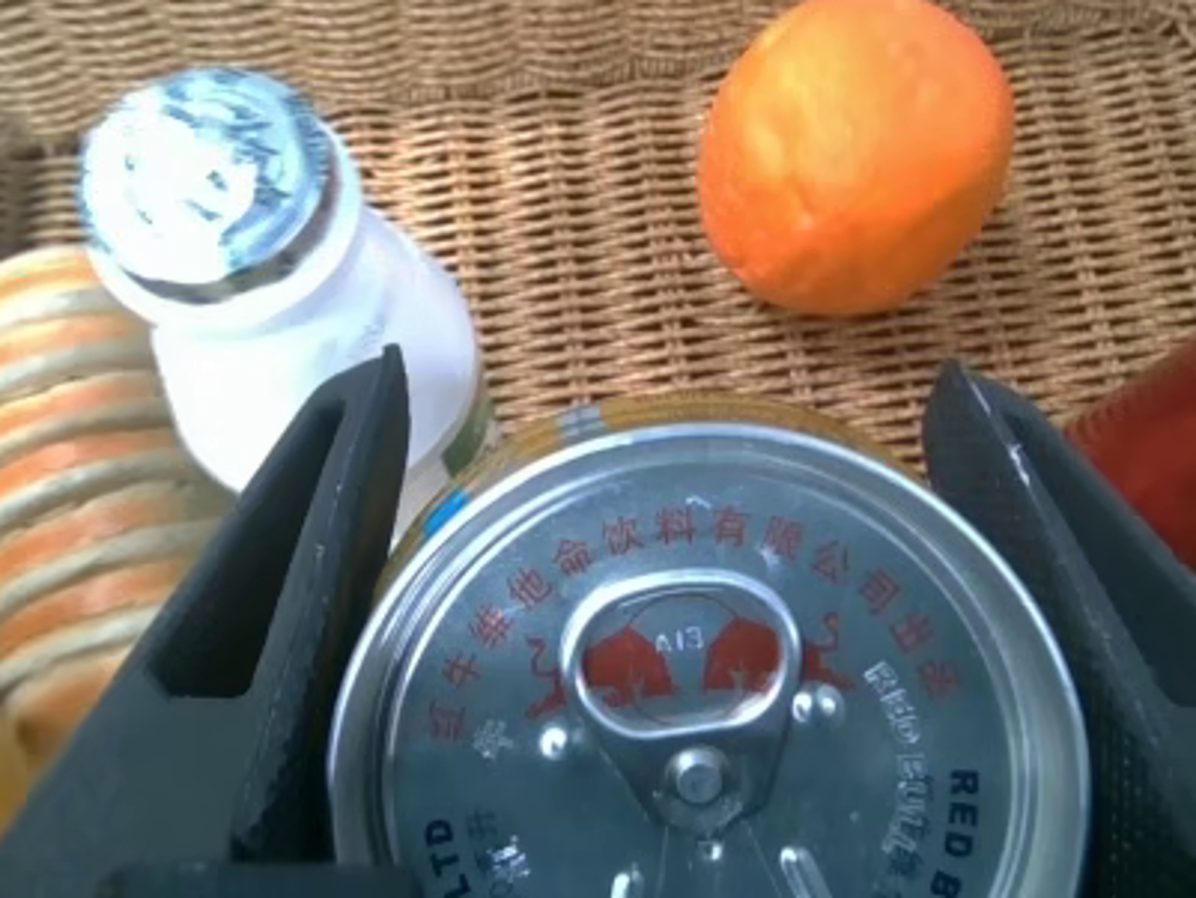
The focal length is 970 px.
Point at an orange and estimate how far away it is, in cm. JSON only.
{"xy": [857, 150], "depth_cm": 20.6}
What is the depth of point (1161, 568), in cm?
9.6
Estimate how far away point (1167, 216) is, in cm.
27.9
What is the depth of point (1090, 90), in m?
0.29
